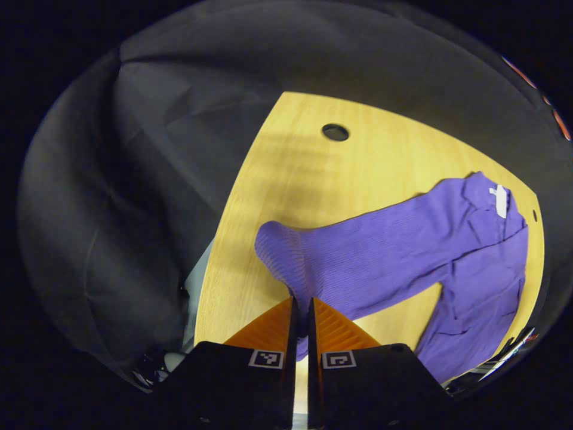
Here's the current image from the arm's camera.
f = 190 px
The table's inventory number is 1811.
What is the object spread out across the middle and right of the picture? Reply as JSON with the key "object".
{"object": "purple long-sleeved garment"}

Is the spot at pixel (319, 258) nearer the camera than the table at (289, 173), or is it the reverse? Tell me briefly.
The spot at pixel (319, 258), by the look of it.

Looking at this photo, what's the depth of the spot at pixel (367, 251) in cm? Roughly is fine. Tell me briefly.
About 25 cm from the camera.

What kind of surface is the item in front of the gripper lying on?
A pale wooden table

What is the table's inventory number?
1811

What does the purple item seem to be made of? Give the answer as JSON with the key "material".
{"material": "fabric"}

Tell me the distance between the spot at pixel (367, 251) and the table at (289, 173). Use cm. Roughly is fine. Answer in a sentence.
I'd say 19 cm.

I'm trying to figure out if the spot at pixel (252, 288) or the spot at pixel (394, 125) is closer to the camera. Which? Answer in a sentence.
The nearer one is the spot at pixel (252, 288).

